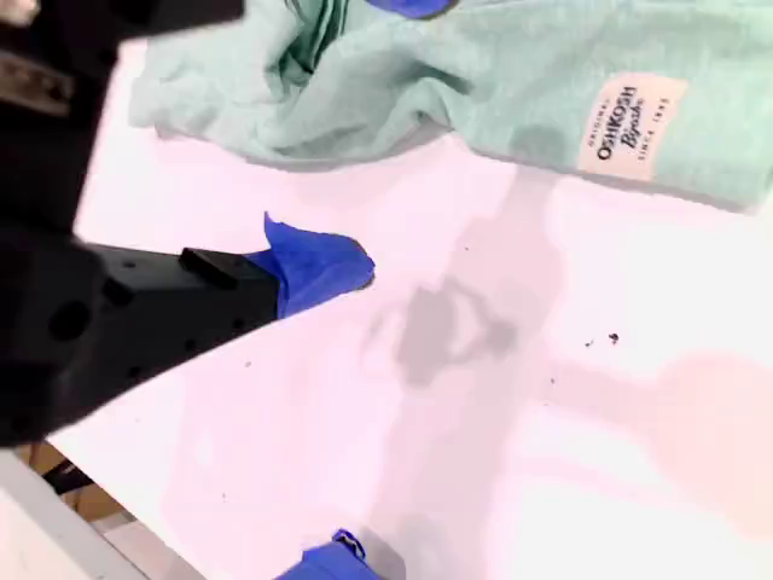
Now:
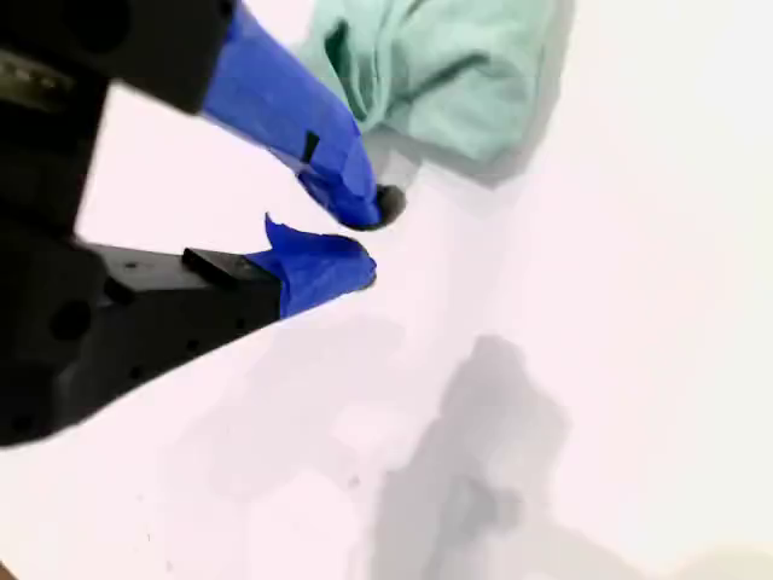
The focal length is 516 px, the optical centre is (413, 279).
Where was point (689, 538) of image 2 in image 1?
[405, 366]
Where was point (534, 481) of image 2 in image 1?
[330, 337]
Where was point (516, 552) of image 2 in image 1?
[321, 380]
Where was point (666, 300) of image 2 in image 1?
[400, 212]
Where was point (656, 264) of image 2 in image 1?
[394, 183]
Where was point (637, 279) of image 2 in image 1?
[384, 195]
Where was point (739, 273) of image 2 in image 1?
[438, 194]
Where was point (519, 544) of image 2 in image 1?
[323, 375]
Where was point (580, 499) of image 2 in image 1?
[353, 347]
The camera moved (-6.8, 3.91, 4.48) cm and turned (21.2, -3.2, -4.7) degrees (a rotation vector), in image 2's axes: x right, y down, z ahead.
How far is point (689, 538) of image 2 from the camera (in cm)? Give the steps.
Match in image 1: (405, 366)
Lens distortion: too large to triangulate
Depth by eye ≈ 13.4 cm
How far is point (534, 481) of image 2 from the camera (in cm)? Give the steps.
Match in image 1: (330, 337)
Lens distortion: too large to triangulate
Depth by eye ≈ 16.2 cm
